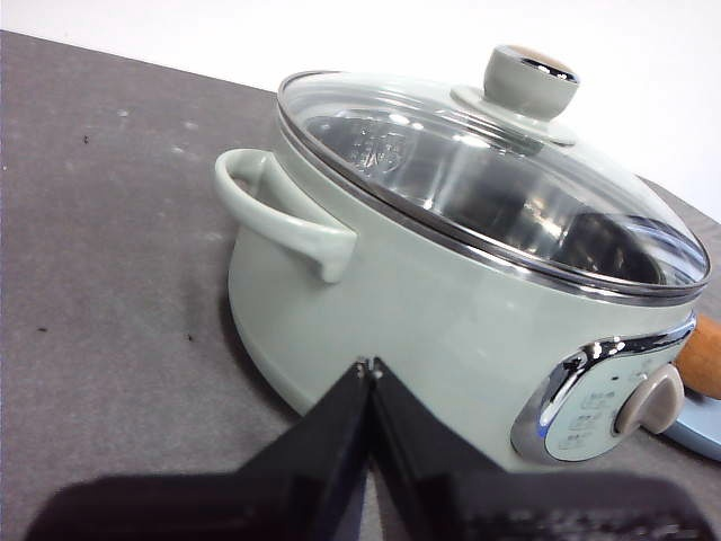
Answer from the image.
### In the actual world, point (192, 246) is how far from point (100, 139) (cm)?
Approximately 17.4 centimetres.

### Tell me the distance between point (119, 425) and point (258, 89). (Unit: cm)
Approximately 60.5 centimetres.

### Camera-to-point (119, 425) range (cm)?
Approximately 23.1 centimetres.

